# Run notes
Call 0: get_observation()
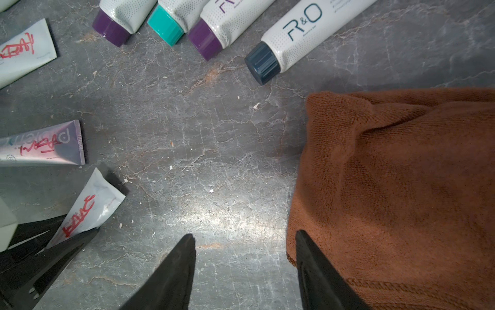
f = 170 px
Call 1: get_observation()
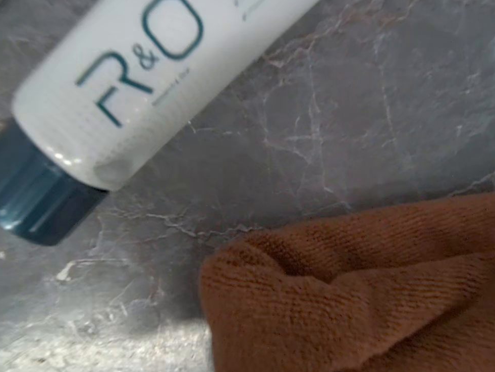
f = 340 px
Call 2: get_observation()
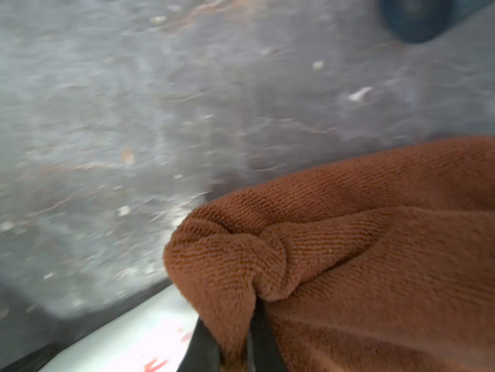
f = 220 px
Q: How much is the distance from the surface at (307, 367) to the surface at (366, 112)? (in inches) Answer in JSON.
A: {"value_in": 3.9}
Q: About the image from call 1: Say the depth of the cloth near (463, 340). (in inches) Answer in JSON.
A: {"value_in": 3.4}
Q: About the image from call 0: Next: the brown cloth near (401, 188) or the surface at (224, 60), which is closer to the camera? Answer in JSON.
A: {"value": "brown cloth near (401, 188)"}
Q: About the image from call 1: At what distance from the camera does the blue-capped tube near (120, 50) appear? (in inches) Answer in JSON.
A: {"value_in": 2.9}
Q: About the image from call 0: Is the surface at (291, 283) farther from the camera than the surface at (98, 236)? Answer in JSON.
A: {"value": false}
